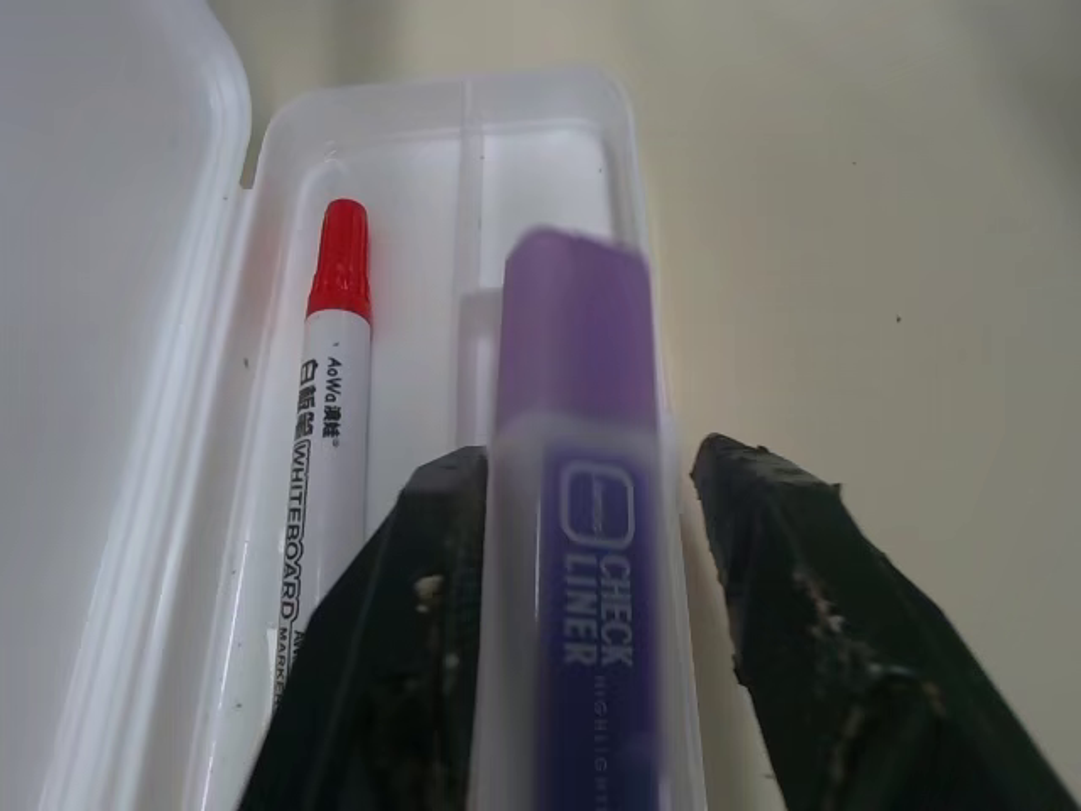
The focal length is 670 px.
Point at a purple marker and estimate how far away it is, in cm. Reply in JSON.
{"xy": [571, 742], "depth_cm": 7.9}
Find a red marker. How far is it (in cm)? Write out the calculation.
Location: (325, 519)
Endpoints: (292, 449), (366, 455)
Span in the image = sqrt((366 - 292)^2 + (455 - 449)^2) = 74 px
Physical span: about 1.4 cm
Distance = focal length * physical span / span in the image = 670 * 1.4 / 74 = 12.7 cm
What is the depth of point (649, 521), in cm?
9.3
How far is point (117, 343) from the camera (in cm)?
11.8
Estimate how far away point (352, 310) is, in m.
0.14
